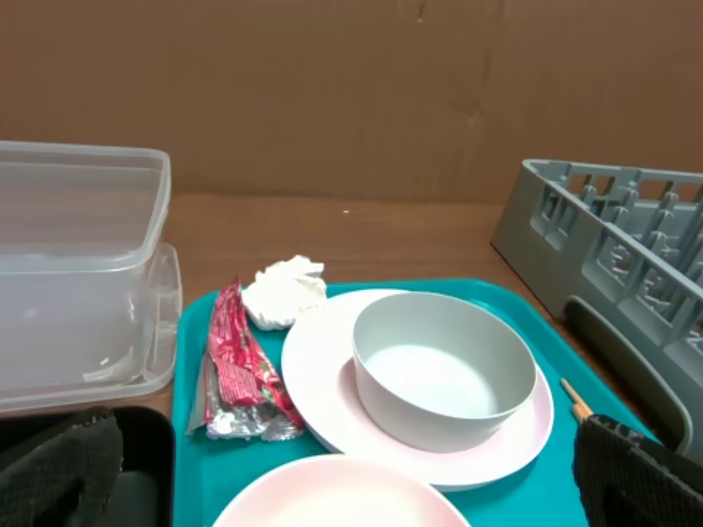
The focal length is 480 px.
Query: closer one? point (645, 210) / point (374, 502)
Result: Looking at point (645, 210) and point (374, 502), the camera sits closer to point (374, 502).
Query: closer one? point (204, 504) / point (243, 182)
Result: Looking at point (204, 504) and point (243, 182), the camera sits closer to point (204, 504).
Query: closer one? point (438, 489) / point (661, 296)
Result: Looking at point (438, 489) and point (661, 296), the camera sits closer to point (438, 489).
